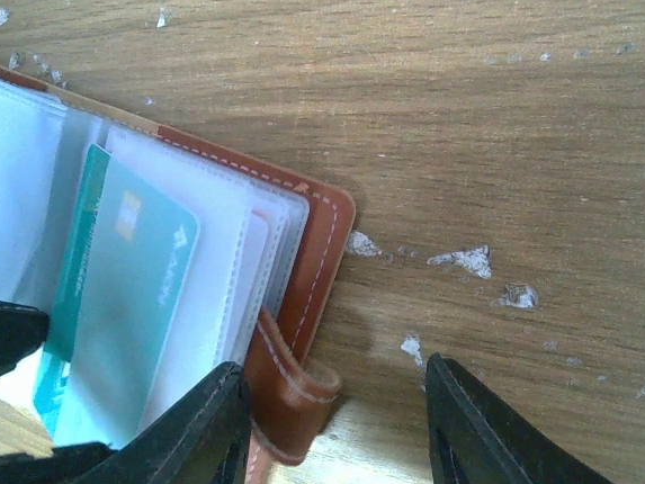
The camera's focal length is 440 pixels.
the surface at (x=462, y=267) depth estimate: 0.093 m
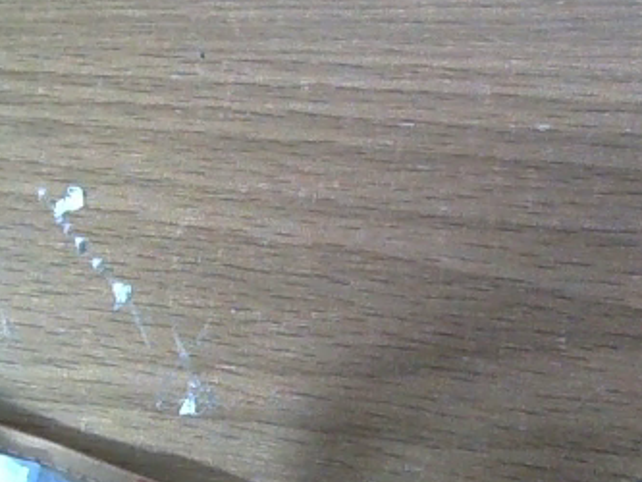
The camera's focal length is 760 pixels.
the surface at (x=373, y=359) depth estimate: 0.107 m
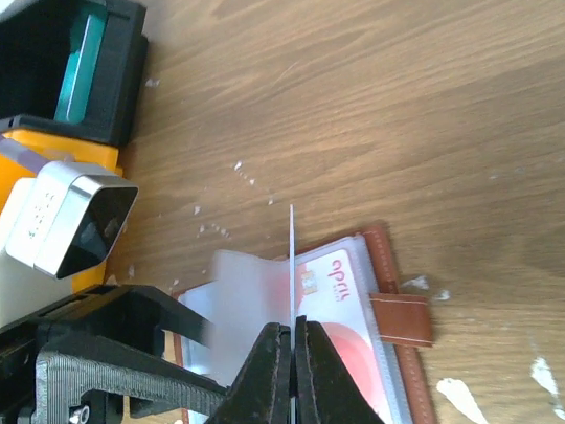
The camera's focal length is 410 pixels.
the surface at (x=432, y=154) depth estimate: 0.198 m
